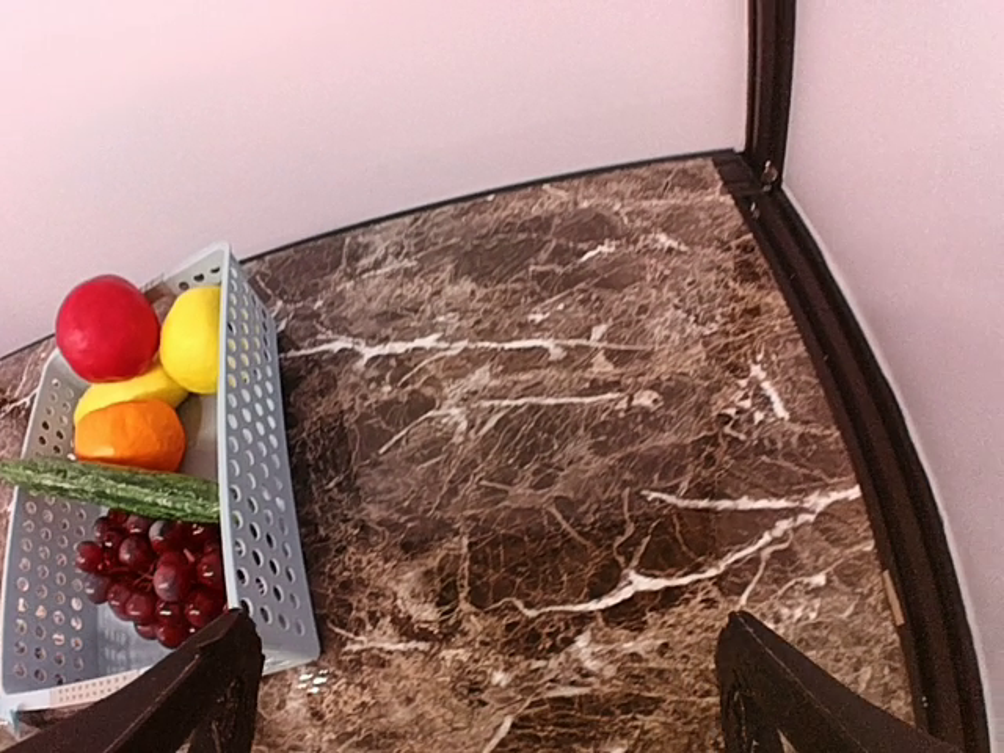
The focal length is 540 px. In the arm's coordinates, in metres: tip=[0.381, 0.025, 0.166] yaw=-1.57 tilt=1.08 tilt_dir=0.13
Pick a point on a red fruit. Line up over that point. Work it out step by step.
Red fruit: pixel (105, 322)
Going straight down, the gripper lands at: (574, 685)
Offset right in the picture: about -0.274 m
Offset up in the picture: about 0.190 m
Picture right, in the arm's axes = (cos(yaw), sin(yaw)) = (cos(-1.57), sin(-1.57)) = (0.001, -1.000)
Picture up, in the arm's axes = (-sin(yaw), cos(yaw)) = (1.000, 0.001)
Move = offset right * picture right + offset up * picture up = -0.274 * (0.001, -1.000) + 0.190 * (1.000, 0.001) = (0.190, 0.274) m
Target = tip + move = (0.381, 0.025) + (0.190, 0.274) = (0.571, 0.299) m
Length of the move = sqrt(0.190^2 + 0.274^2) = 0.333 m
Lined up to begin with (within 0.02 m)? 0.333 >= 0.02, so no
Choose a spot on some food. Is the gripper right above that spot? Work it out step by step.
Food: pixel (141, 432)
Going straight down, the gripper lands at: (574, 685)
Offset right in the picture: about -0.260 m
Offset up in the picture: about 0.135 m
Picture right, in the arm's axes = (cos(yaw), sin(yaw)) = (cos(-1.57), sin(-1.57)) = (0.001, -1.000)
Picture up, in the arm's axes = (-sin(yaw), cos(yaw)) = (1.000, 0.001)
Move = offset right * picture right + offset up * picture up = -0.260 * (0.001, -1.000) + 0.135 * (1.000, 0.001) = (0.135, 0.260) m
Target = tip + move = (0.381, 0.025) + (0.135, 0.260) = (0.516, 0.285) m
Length of the move = sqrt(0.135^2 + 0.260^2) = 0.293 m
Lined up (within 0.02 m)? 0.293 >= 0.02, so no
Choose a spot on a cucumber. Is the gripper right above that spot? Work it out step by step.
Cucumber: pixel (154, 494)
Going straight down, the gripper lands at: (574, 685)
Offset right in the picture: about -0.219 m
Offset up in the picture: about 0.086 m
Picture right, in the arm's axes = (cos(yaw), sin(yaw)) = (cos(-1.57), sin(-1.57)) = (0.001, -1.000)
Picture up, in the arm's axes = (-sin(yaw), cos(yaw)) = (1.000, 0.001)
Move = offset right * picture right + offset up * picture up = -0.219 * (0.001, -1.000) + 0.086 * (1.000, 0.001) = (0.086, 0.219) m
Target = tip + move = (0.381, 0.025) + (0.086, 0.219) = (0.467, 0.244) m
Length of the move = sqrt(0.086^2 + 0.219^2) = 0.235 m
Lined up (within 0.02 m)? 0.235 >= 0.02, so no
